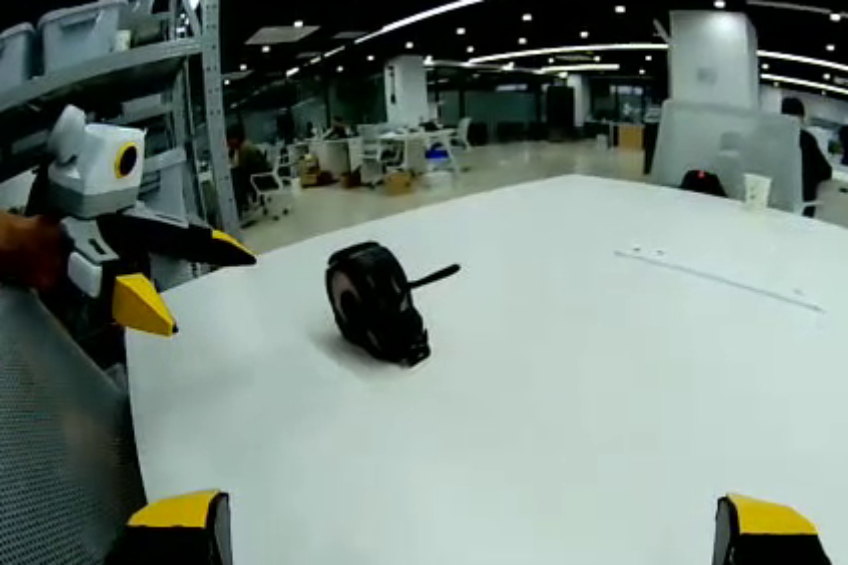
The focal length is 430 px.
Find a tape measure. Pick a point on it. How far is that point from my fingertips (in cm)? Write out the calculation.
Where the fingertips would meet: pixel (488, 484), depth ≈ 12.5 cm
Tape measure: pixel (375, 301), depth ≈ 32.0 cm
Ahead = object depth − fingertip depth = 32.0 − 12.5 = 19.5 cm
Right of the fingertips ≈ -8.0 cm
Down from the fingertips ≈ -5.4 cm
Total distance = √(ahead² + right² + down²) = √(19.5² + (-8.0)² + (-5.4)²) = 21.8 cm
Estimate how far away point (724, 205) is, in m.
0.800
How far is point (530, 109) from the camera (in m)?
5.343
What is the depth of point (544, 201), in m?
0.827
